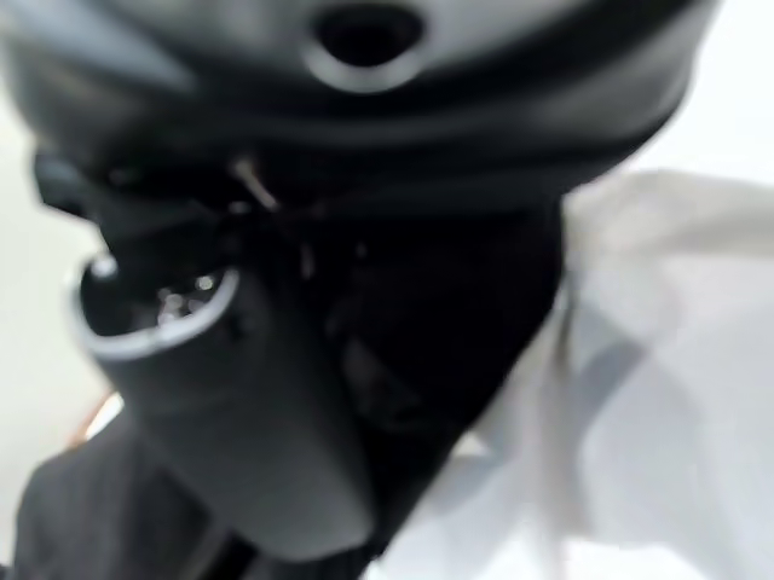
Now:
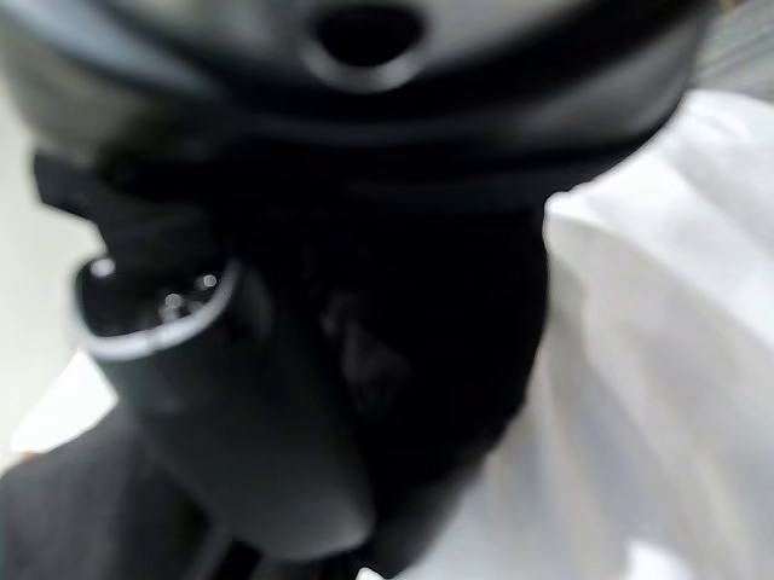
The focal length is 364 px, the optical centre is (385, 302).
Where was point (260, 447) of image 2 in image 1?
on the gripper
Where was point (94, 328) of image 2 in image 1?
on the gripper
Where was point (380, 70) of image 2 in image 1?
moved
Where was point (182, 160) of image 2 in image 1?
on the gripper
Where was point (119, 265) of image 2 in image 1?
on the gripper
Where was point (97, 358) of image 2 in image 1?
on the gripper
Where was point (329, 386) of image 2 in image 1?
on the gripper
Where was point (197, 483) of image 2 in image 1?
on the gripper
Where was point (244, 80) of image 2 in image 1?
on the gripper
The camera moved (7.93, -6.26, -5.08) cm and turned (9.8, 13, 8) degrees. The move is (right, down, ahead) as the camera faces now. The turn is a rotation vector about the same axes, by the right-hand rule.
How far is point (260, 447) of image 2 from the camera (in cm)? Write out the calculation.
In image 1: it moves with the camera, so can't triangulate
Depth by eye ≈ 6.9 cm
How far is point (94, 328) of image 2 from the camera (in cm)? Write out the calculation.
In image 1: it moves with the camera, so can't triangulate
Depth by eye ≈ 5.8 cm
